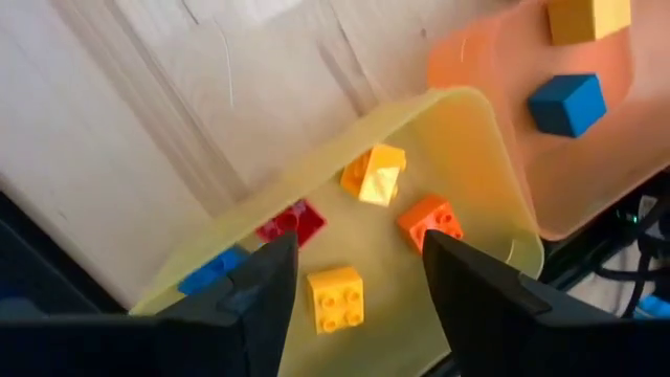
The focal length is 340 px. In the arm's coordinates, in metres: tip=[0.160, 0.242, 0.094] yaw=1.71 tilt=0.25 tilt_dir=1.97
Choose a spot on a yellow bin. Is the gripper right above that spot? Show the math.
Yellow bin: pixel (461, 157)
Going straight down, the gripper lands at: (310, 170)
Error right in the picture ≈ 0.081 m
Error up in the picture ≈ 0.010 m
Picture right, in the arm's axes = (cos(yaw), sin(yaw)) = (cos(1.71), sin(1.71)) = (-0.139, 0.990)
Picture up, in the arm's axes = (-sin(yaw), cos(yaw)) = (-0.990, -0.139)
Move = error right × picture right + error up × picture up = 0.081 × (-0.139, 0.990) + 0.010 × (-0.990, -0.139) = (-0.021, 0.079) m
New position = tip + move = (0.160, 0.242) + (-0.021, 0.079) = (0.139, 0.321) m
Distance to move = √((-0.021)² + 0.079²) = 0.082 m
Lined up (within 0.02 m)? 0.082 ≥ 0.02, so no
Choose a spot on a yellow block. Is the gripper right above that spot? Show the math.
Yellow block: pixel (335, 298)
Going straight down, the gripper lands at: (310, 170)
Error right in the picture ≈ 0.009 m
Error up in the picture ≈ -0.074 m
Picture right, in the arm's axes = (cos(yaw), sin(yaw)) = (cos(1.71), sin(1.71)) = (-0.139, 0.990)
Picture up, in the arm's axes = (-sin(yaw), cos(yaw)) = (-0.990, -0.139)
Move = error right × picture right + error up × picture up = 0.009 × (-0.139, 0.990) + (-0.074) × (-0.990, -0.139) = (0.072, 0.019) m
New position = tip + move = (0.160, 0.242) + (0.072, 0.019) = (0.232, 0.261) m
Distance to move = √(0.072² + 0.019²) = 0.074 m
Lined up (within 0.02 m)? 0.074 ≥ 0.02, so no
